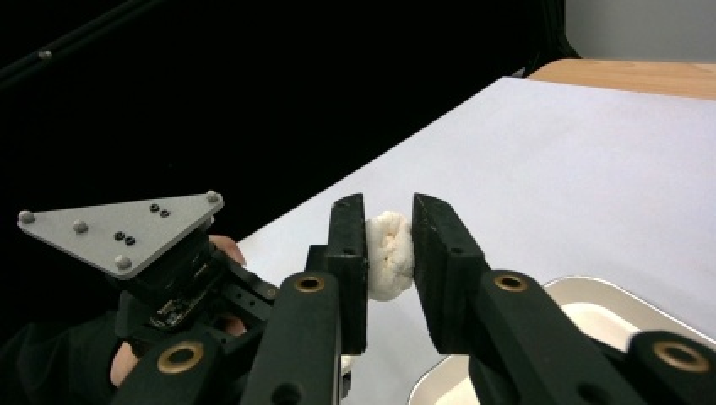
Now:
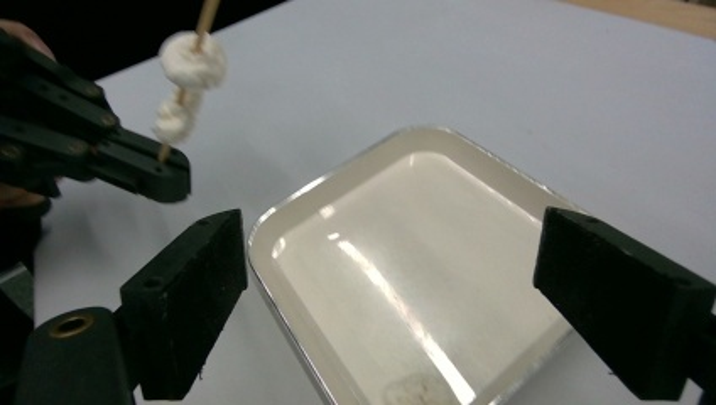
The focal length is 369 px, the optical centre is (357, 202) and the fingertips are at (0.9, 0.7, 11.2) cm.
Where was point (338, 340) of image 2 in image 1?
out of view
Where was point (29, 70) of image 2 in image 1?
[230, 280]
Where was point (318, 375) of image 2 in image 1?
out of view
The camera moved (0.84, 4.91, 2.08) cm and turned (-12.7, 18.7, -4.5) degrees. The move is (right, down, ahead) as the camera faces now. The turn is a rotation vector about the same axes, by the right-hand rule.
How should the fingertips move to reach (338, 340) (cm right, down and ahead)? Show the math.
Match in image 1: out of view, so can't triangulate
Estimated depth ≈ 17.7 cm
Right of the camera = (x − centre x) × depth ÷ focal length = (338 − 357) × 17.7 ÷ 369 = -0.9 cm
Down from the camera = (y − centre y) × depth ÷ focal length = (340 − 202) × 17.7 ÷ 369 = 6.6 cm
Offset = (right, down, depth) − fingertips = (-0.9, 6.6, 17.7) − (0.9, 0.7, 11.2) = (-1.8, 5.9, 6.5) cm
Would the fingertips close on that exact spot? no
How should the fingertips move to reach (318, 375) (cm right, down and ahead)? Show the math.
Match in image 1: out of view, so can't triangulate
Estimated depth ≈ 15.0 cm
Right of the camera = (x − centre x) × depth ÷ focal length = (318 − 357) × 15.0 ÷ 369 = -1.6 cm
Down from the camera = (y − centre y) × depth ÷ focal length = (375 − 202) × 15.0 ÷ 369 = 7.0 cm
Offset = (right, down, depth) − fingertips = (-1.6, 7.0, 15.0) − (0.9, 0.7, 11.2) = (-2.5, 6.3, 3.8) cm
Would the fingertips close on that exact spot? no
